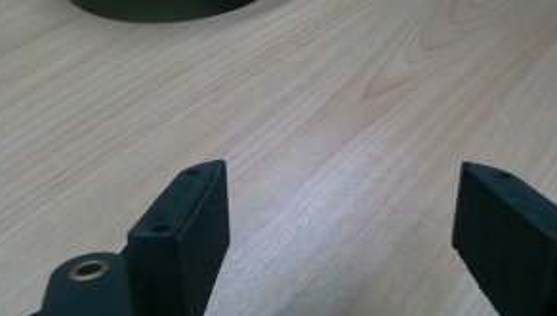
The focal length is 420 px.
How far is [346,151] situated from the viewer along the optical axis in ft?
0.528

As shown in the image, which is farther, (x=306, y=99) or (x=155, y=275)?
(x=306, y=99)

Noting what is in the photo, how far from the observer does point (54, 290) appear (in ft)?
0.204

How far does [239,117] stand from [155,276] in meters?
0.114

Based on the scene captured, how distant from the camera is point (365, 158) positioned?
6.23 inches

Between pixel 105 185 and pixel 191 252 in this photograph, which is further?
pixel 105 185

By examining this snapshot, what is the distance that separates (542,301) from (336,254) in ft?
0.236

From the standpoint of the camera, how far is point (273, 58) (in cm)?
20.1

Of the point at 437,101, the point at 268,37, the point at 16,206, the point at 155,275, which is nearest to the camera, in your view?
the point at 155,275

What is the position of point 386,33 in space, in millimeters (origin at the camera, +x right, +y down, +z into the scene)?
(55, -64, 210)

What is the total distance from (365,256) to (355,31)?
12.7 centimetres

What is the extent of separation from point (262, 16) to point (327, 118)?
8.5 centimetres

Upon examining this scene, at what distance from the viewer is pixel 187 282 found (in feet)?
0.236

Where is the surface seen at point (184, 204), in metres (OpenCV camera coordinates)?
(-0.018, 0.009, 0.079)

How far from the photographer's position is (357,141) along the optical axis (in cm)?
16.4

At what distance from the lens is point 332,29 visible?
0.703 ft

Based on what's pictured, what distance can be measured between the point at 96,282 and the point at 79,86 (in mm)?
155

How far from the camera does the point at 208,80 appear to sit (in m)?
0.194

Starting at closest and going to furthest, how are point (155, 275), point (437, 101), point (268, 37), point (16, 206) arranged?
point (155, 275) < point (16, 206) < point (437, 101) < point (268, 37)

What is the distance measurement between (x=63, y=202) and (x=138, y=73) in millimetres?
74

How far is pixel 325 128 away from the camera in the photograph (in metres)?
0.170

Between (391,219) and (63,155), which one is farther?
(63,155)

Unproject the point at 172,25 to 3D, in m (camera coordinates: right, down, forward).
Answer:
(-0.056, -0.070, 0.224)
